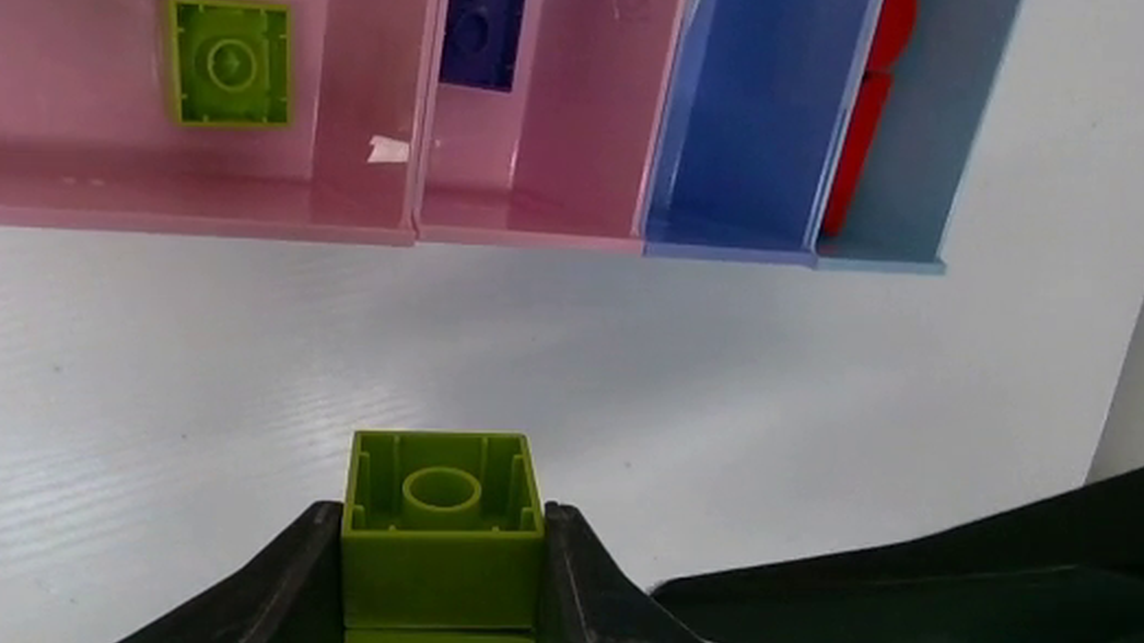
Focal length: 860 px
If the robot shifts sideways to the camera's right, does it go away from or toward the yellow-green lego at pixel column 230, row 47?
away from
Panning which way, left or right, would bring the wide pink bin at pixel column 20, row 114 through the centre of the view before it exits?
left
